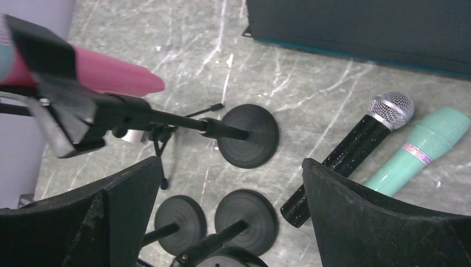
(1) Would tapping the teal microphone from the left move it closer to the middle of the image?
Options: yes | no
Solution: no
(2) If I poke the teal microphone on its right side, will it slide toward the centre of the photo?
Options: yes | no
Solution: yes
